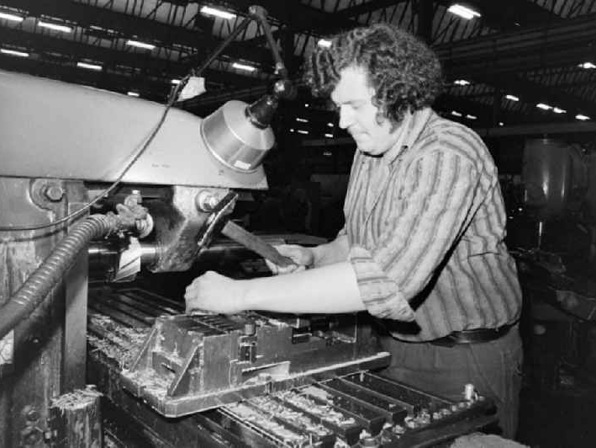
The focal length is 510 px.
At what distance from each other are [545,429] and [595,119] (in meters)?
11.5

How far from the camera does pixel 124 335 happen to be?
1.18 metres

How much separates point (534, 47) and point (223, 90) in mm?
6654

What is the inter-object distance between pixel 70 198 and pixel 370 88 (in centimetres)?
73

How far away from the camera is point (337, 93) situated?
129 cm

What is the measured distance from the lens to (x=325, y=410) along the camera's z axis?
903mm

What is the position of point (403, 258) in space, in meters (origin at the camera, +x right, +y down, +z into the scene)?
(0.22, 0.07, 1.03)

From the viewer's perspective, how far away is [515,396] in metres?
1.47

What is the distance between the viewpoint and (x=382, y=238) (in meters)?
1.07

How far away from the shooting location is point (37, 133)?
0.81 m

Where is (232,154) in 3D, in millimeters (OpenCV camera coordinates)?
(-129, -137, 1002)

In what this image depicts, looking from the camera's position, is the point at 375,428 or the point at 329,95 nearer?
the point at 375,428

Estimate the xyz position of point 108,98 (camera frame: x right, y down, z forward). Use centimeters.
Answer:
(-34, -22, 90)

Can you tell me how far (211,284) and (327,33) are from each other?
27.0 feet

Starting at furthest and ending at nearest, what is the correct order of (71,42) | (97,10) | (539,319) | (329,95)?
(71,42)
(97,10)
(539,319)
(329,95)

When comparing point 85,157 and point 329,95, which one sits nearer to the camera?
point 85,157

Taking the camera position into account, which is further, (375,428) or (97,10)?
(97,10)

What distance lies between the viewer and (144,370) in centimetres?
97

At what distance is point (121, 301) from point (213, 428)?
0.75m

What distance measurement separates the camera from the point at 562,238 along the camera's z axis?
10.8 feet

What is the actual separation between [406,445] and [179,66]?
35.7ft

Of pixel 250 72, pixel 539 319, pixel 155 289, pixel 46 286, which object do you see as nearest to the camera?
pixel 46 286

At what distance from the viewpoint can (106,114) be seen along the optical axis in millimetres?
891
